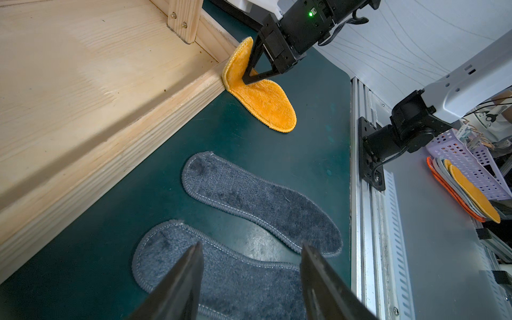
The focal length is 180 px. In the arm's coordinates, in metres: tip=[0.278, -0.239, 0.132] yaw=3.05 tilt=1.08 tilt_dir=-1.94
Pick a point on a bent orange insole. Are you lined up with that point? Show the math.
Bent orange insole: pixel (265, 102)
Where the gripper would land if lowered straight down: (201, 262)
Error right in the image ≈ 0.081 m
Error up in the image ≈ 0.246 m
Image right, in the arm's axes = (cos(yaw), sin(yaw)) = (cos(3.05), sin(3.05)) = (-0.996, 0.091)
Image up, in the arm's axes = (-sin(yaw), cos(yaw)) = (-0.091, -0.996)
Move = error right × image right + error up × image up = 0.081 × (-0.996, 0.091) + 0.246 × (-0.091, -0.996) = (-0.103, -0.238) m
New position = tip + move = (0.278, -0.239) + (-0.103, -0.238) = (0.175, -0.477) m
Length of the move = √((-0.103)² + (-0.238)²) = 0.259 m
Lined up (within 0.02 m)? 0.259 ≥ 0.02, so no
